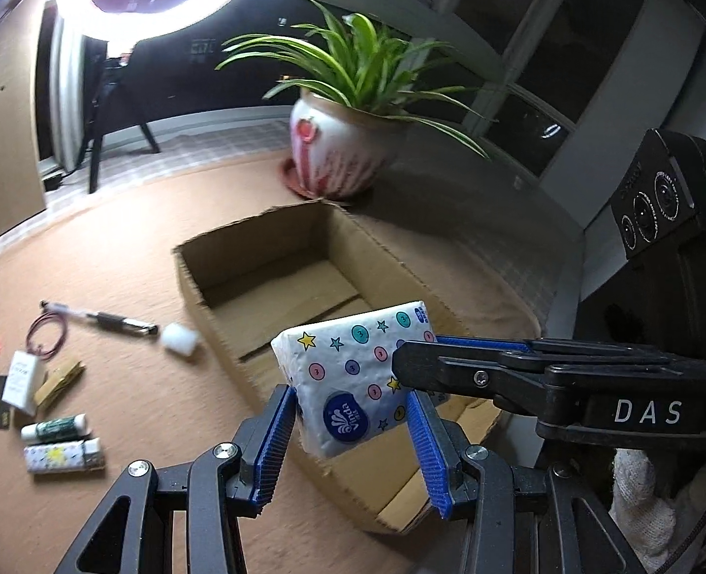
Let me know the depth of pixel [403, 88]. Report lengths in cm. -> 30 cm
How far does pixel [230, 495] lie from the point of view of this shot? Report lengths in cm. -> 6 cm
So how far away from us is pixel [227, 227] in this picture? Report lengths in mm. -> 238 mm
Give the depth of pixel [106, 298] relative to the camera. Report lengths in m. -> 0.22 m
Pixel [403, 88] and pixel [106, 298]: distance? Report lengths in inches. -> 15 in
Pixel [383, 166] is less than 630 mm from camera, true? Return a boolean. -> true
